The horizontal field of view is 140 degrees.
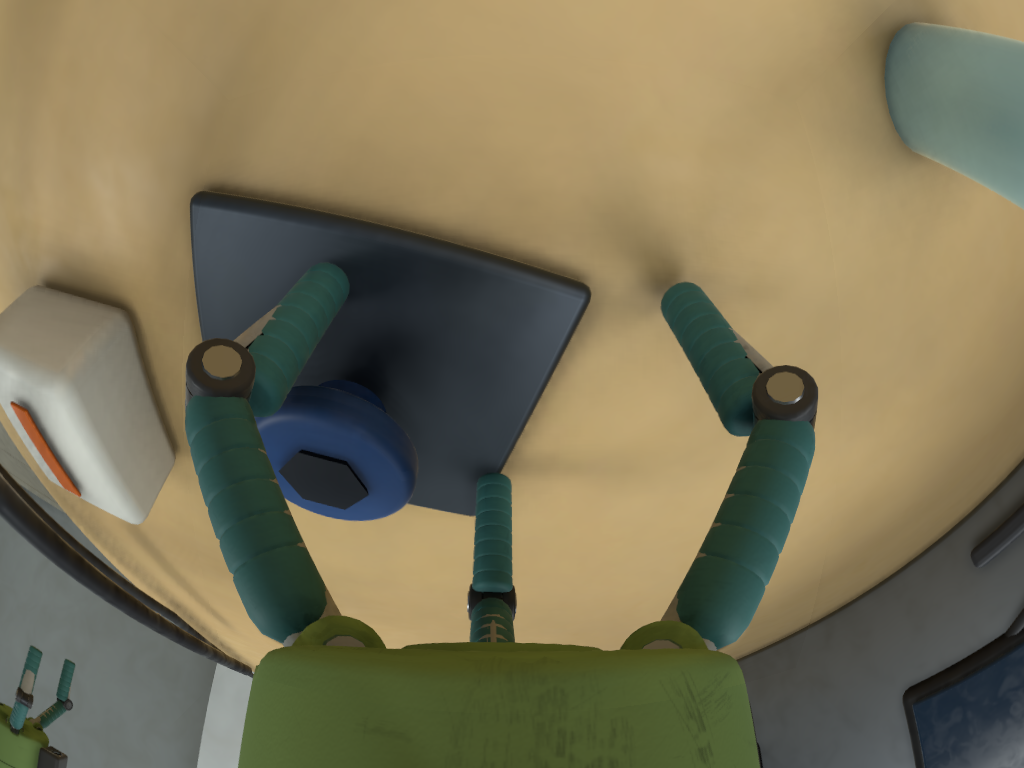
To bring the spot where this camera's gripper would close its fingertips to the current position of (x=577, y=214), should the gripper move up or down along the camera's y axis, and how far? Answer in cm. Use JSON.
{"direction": "up", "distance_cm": 4.0}

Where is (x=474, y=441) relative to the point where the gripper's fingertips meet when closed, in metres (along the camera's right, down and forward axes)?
(-0.010, 0.026, 0.022)

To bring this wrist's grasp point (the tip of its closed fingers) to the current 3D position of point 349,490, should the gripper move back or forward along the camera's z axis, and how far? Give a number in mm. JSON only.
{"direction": "back", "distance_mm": 20}

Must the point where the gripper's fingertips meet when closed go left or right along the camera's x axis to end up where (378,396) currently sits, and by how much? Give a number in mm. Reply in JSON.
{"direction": "left", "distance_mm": 42}

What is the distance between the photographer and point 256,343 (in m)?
0.073

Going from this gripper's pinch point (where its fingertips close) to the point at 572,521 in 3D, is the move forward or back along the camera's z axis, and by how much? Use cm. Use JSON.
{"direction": "forward", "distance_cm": 7.6}

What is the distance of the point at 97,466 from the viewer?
0.106 m

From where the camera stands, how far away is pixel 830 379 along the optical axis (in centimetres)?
14.4

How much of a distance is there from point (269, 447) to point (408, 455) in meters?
0.040

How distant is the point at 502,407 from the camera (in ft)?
0.461

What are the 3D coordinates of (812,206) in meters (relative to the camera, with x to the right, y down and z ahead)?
(0.092, -0.055, 0.098)

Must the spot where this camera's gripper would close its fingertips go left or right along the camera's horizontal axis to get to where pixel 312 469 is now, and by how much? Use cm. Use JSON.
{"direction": "left", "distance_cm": 5.1}

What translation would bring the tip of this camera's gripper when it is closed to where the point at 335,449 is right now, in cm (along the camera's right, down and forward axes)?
(-4.3, 2.2, -2.7)

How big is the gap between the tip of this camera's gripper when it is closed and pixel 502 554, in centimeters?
6.4

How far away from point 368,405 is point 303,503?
4.8cm

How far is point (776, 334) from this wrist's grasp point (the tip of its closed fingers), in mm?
99

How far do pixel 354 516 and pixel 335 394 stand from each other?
0.047m

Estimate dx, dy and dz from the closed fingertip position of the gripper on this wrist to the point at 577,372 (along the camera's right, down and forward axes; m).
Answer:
(0.025, 0.001, 0.011)

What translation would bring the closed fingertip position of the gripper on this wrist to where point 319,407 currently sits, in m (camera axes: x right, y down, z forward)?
(-0.045, 0.011, -0.033)

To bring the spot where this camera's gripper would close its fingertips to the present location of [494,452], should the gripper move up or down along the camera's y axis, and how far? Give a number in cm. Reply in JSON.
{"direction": "down", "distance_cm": 3.1}
